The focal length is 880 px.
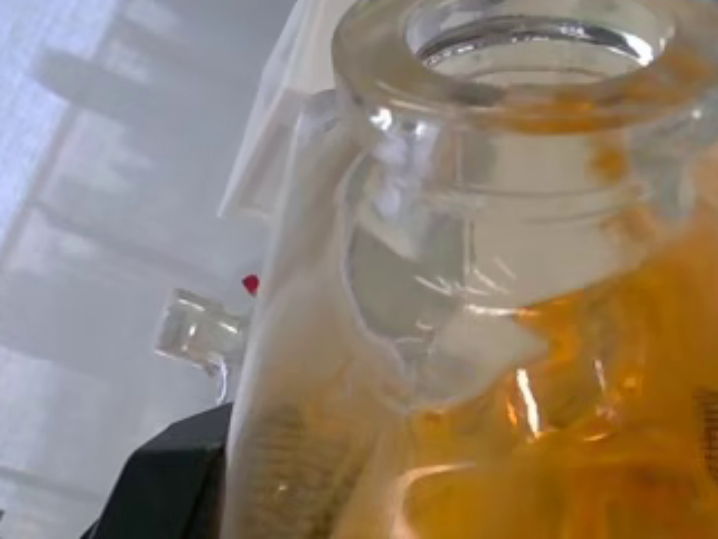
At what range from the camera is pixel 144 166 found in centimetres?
80.9

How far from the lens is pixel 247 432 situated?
2.90 inches

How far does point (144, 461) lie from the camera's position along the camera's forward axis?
7.4 centimetres

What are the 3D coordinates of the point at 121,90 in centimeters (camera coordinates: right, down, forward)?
(-21.1, -15.8, 81.7)

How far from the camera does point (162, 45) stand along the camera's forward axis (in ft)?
2.75

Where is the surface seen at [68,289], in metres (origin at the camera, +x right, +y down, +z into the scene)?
(-0.242, 0.018, 0.759)

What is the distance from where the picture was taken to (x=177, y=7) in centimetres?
85.2

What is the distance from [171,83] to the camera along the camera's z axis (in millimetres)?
835

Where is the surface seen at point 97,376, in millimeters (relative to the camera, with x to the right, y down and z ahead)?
(-215, 90, 744)

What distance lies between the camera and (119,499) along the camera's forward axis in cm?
7.1

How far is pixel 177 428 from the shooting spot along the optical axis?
0.08 metres

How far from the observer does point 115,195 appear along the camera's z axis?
0.79 metres
